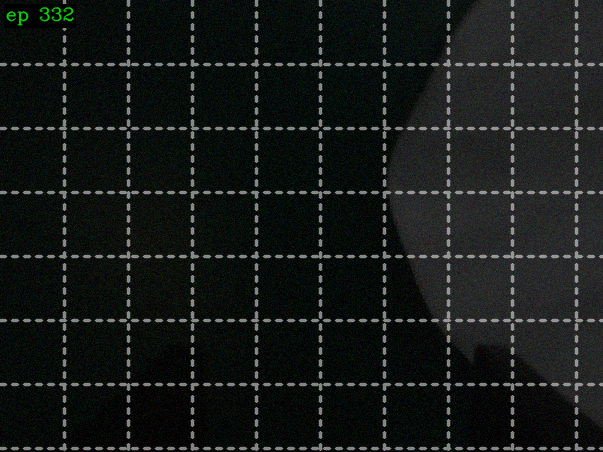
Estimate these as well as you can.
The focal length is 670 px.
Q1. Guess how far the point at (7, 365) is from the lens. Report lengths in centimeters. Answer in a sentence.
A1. Relative to the camera, the point at (7, 365) sits at a depth of 18.6 centimeters.

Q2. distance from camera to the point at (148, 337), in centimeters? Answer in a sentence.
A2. The point at (148, 337) lies at roughly 17.9 centimeters from the camera.

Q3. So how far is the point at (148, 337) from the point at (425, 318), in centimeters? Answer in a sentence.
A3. The segment joining the point at (148, 337) and the point at (425, 318) has a length of 7.2 centimeters.

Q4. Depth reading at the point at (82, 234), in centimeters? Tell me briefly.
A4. The point at (82, 234) sits 17.3 centimeters from the camera.

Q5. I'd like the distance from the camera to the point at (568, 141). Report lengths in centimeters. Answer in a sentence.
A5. Measured from the camera, the point at (568, 141) is 14.9 centimeters away.

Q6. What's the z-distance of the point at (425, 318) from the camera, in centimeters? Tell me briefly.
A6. The point at (425, 318) sits 16.8 centimeters from the camera.

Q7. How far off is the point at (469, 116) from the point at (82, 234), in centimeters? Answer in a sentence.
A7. The distance from the point at (82, 234) to the point at (469, 116) is 10.0 centimeters.

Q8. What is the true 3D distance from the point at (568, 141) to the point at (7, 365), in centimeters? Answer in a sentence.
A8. The distance separating the point at (568, 141) and the point at (7, 365) is roughly 15.4 centimeters.

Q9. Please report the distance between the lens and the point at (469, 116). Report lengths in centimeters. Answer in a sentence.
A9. From where the picture was taken, the point at (469, 116) is about 15.0 centimeters away.

